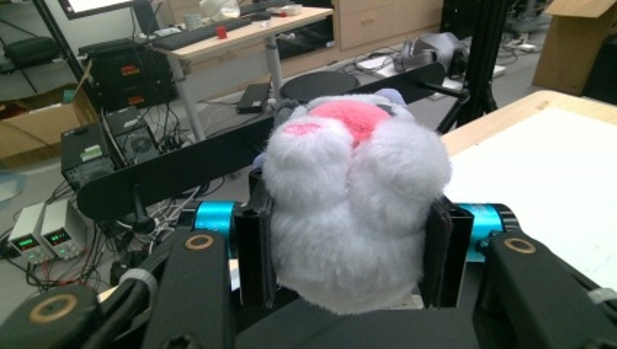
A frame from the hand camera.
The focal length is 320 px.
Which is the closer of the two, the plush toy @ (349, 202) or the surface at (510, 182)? The plush toy @ (349, 202).
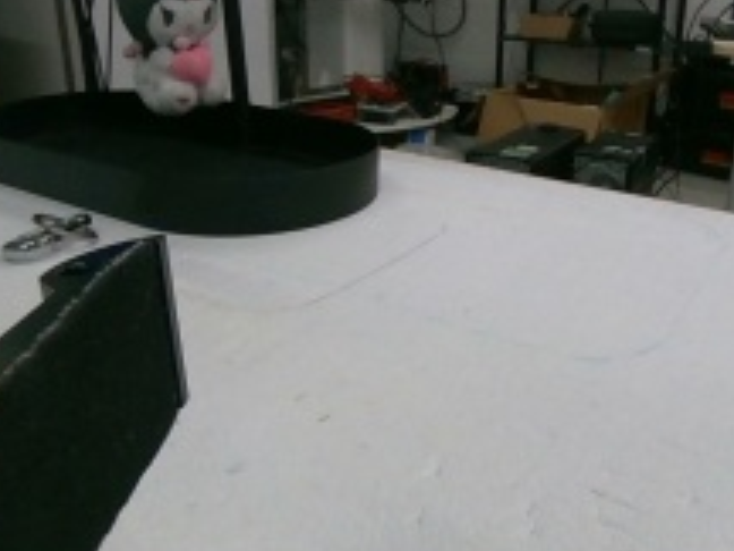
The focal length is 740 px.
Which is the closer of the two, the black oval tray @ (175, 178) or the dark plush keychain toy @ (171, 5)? The black oval tray.
